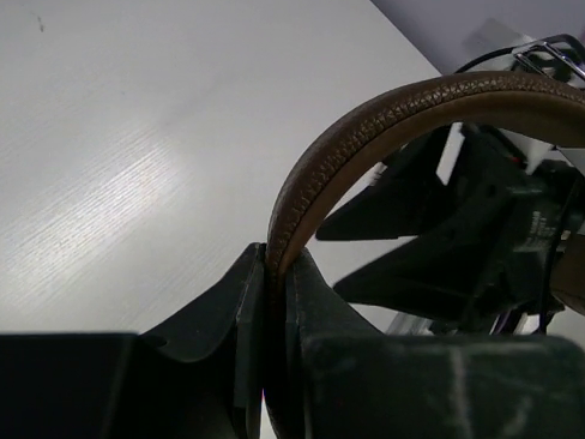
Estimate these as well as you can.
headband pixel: (412, 112)
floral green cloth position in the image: no floral green cloth in view
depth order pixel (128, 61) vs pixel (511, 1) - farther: pixel (511, 1)
